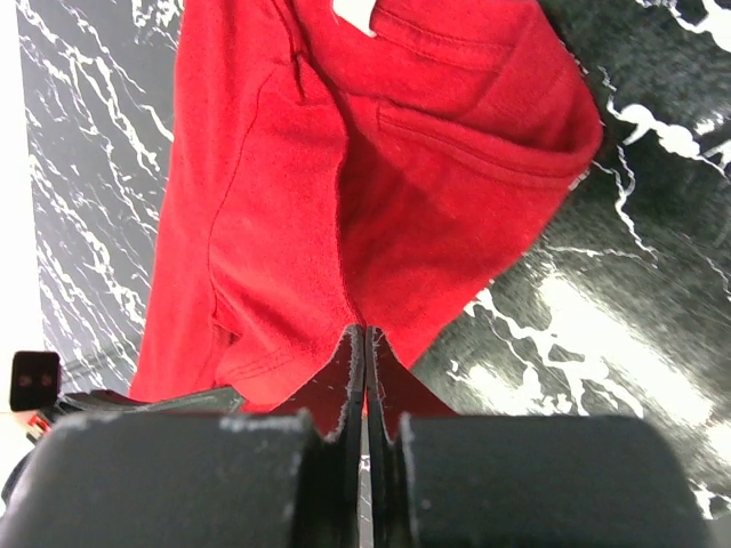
In terms of distance to the camera, between the spot at pixel (49, 78) and the spot at pixel (330, 258) the larger belongs to the spot at pixel (49, 78).
In this image, the depth of the spot at pixel (247, 54) is roughly 25.2 cm.
Judging by eye, the spot at pixel (74, 372) is 78.6 cm from the camera.
Judging by eye, the spot at pixel (27, 222) is 66.5 cm from the camera.
In this image, the depth of the spot at pixel (223, 148) is roughly 28.1 cm.
The spot at pixel (62, 446) is at a depth of 3.3 cm.
The distance separating the spot at pixel (247, 54) and the spot at pixel (49, 78) is roughly 35.9 cm.
